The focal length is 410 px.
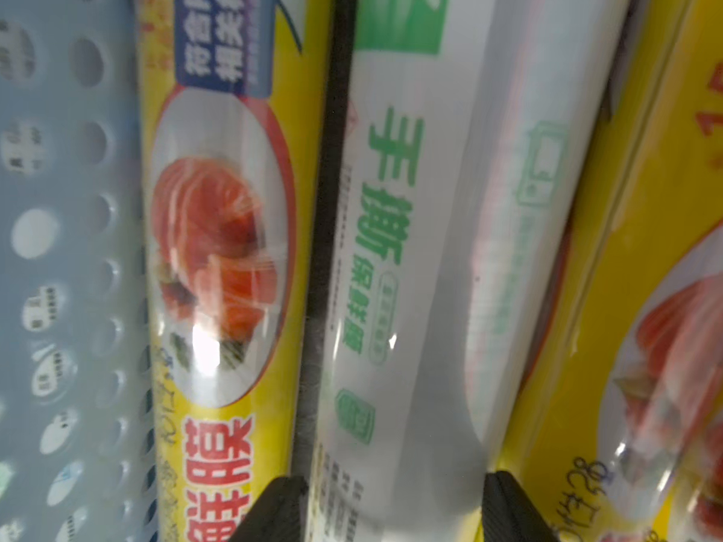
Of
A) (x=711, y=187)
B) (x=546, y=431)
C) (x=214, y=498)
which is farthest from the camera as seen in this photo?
(x=214, y=498)

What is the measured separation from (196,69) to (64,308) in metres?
0.06

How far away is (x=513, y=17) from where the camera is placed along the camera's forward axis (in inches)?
2.23

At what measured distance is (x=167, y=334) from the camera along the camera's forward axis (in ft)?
0.33

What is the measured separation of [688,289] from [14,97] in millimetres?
120

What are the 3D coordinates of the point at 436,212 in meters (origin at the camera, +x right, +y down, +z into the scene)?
(0.013, -0.009, 0.066)

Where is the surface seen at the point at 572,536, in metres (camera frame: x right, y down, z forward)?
(0.045, 0.052, 0.082)

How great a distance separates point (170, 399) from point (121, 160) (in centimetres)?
5.7

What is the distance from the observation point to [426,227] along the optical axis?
0.07m

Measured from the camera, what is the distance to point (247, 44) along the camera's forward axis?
80 mm

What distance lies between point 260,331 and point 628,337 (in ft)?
0.26

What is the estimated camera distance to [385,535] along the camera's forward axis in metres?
0.09

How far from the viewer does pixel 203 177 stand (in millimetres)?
88

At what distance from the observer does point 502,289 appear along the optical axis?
0.07 metres

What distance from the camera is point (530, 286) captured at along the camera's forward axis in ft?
0.24

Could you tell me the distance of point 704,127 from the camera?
6.0cm

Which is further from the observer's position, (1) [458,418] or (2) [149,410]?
(2) [149,410]

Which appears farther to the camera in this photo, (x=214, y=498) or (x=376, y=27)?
(x=214, y=498)

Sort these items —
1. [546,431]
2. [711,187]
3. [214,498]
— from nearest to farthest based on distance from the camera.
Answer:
[711,187] < [546,431] < [214,498]

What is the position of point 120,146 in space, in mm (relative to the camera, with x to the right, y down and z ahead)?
(-56, -27, 100)

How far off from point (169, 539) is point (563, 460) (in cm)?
11.8

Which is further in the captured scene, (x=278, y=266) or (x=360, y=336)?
(x=278, y=266)

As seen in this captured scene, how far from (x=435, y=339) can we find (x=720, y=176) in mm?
51
